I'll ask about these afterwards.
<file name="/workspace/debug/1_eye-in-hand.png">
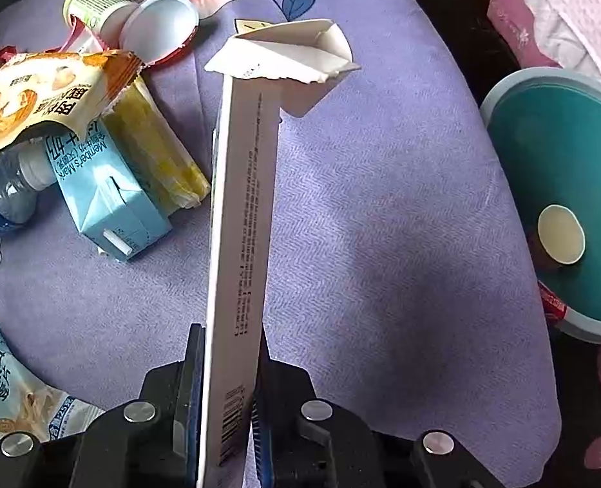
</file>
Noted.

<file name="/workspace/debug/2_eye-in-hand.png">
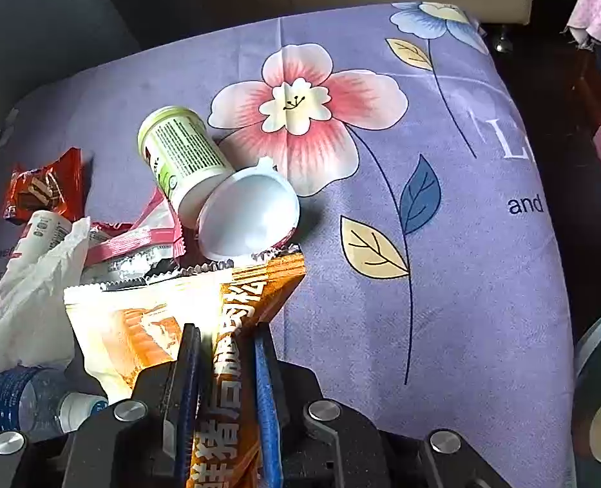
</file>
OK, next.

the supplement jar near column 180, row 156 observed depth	9.8 inches
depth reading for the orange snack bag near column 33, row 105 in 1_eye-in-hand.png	6.9 inches
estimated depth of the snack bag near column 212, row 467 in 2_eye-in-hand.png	3.8 inches
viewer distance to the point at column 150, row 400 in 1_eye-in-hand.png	3.2 inches
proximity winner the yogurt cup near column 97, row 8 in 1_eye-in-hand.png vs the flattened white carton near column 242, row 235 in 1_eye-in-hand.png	the flattened white carton
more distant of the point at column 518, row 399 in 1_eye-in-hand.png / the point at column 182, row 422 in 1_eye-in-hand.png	the point at column 518, row 399 in 1_eye-in-hand.png
